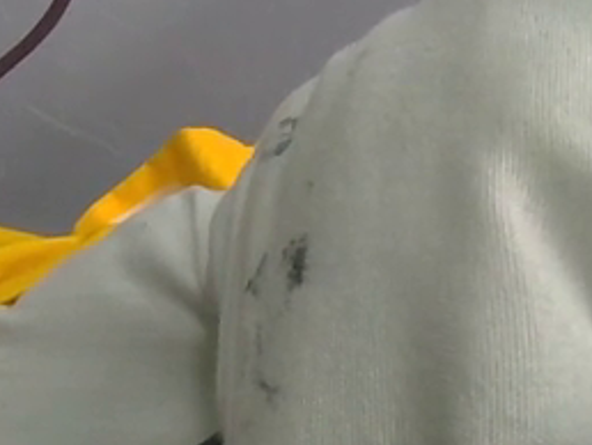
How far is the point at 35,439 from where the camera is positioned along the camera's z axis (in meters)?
0.178

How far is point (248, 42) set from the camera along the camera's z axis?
0.845 m

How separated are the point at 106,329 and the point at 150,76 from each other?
2.215 feet

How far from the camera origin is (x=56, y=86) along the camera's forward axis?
0.823 m

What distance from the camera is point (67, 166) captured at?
87.2cm

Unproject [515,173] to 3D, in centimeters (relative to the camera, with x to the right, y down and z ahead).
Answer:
(2.1, -0.5, 8.6)

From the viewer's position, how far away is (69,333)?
7.63 inches

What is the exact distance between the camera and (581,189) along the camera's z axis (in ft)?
0.284

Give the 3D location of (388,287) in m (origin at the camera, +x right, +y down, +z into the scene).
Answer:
(0.008, 0.006, 0.081)

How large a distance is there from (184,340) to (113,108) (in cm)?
69.8

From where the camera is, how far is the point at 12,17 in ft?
2.560

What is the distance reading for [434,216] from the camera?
8.4 centimetres

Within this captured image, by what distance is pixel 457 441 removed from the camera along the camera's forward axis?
0.239 feet

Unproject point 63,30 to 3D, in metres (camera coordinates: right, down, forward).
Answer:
(-0.193, -0.160, 0.797)
